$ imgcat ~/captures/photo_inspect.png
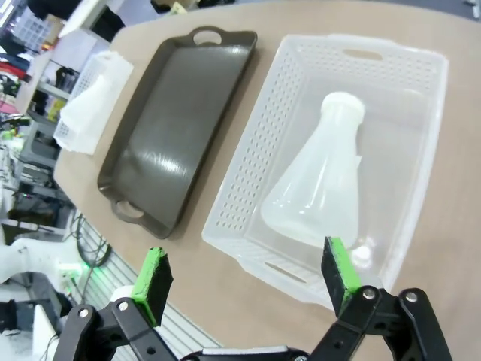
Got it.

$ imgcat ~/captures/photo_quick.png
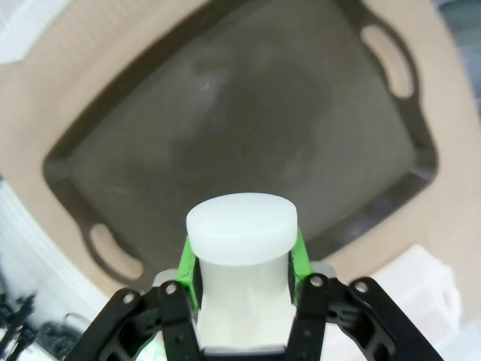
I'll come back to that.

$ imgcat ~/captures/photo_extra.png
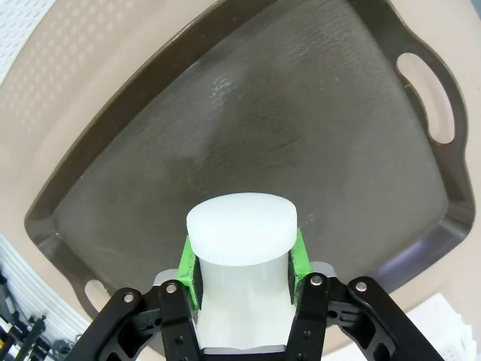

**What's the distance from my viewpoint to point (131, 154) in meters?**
Approx. 0.214m

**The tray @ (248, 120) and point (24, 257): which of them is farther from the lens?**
Point (24, 257)

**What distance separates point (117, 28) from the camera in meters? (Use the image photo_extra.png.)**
Approx. 0.174m

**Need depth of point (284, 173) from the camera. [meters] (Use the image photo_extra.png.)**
Approx. 0.214m

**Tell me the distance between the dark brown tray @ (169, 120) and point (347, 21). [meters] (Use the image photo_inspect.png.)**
Approx. 0.374m

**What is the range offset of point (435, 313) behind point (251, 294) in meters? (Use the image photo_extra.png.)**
Approx. 0.167m

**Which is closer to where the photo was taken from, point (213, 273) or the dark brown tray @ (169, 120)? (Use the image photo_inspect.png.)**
Point (213, 273)

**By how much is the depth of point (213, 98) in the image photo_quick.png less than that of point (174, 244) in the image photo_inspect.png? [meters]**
0.178m

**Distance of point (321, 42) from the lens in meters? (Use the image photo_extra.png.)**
Approx. 0.172m

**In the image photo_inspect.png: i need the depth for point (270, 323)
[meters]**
Approx. 0.322m

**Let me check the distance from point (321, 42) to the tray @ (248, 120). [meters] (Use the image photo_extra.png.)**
Approx. 0.081m

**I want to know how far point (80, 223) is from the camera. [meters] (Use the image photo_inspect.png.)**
Approx. 0.868m

